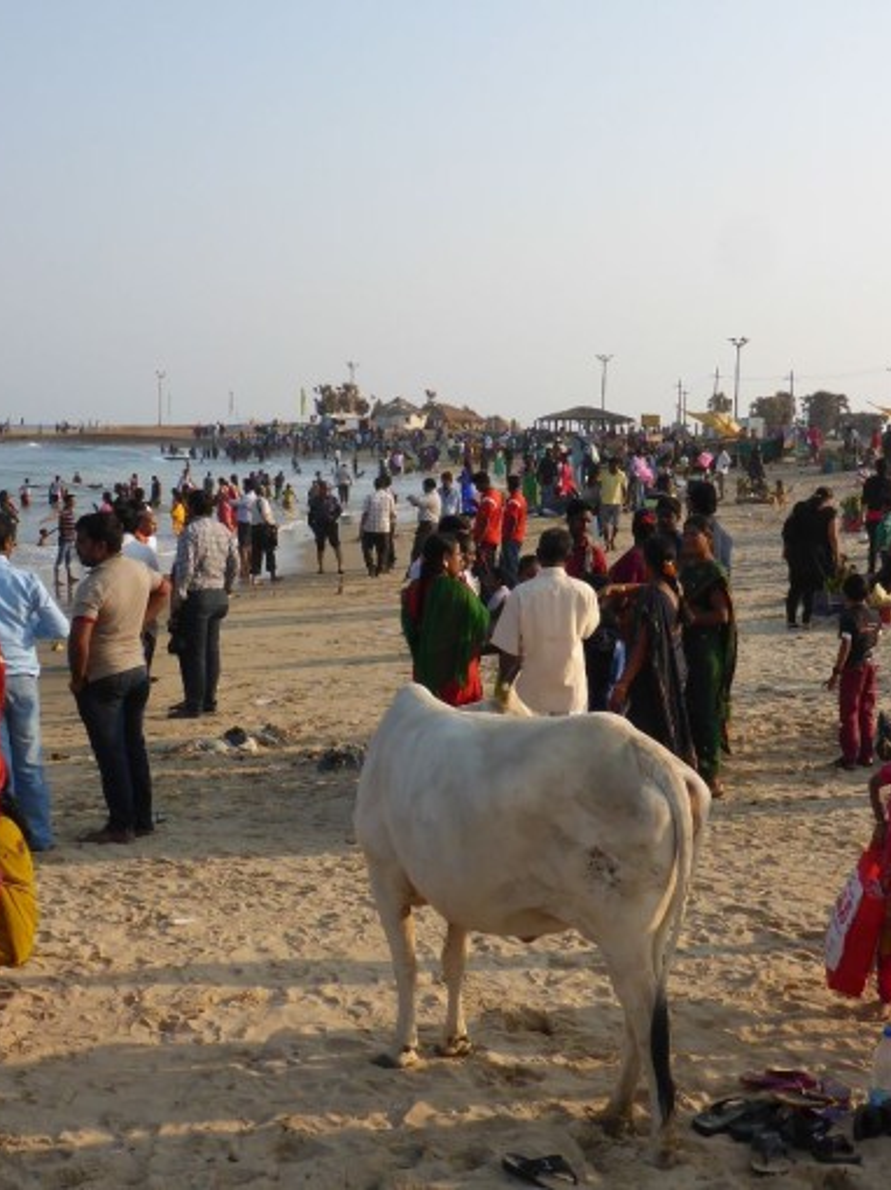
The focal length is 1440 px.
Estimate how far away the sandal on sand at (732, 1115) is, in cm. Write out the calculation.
Opposite edges: (692, 1119), (766, 1118)
True size ~ 24.2 cm
Size in pixels = sqrt((766 - 692)**2 + (1119 - 1118)**2) = 74 px
Depth = focal length * true size / size in pixels = 1440 * 24.2 / 74 = 470.9 cm
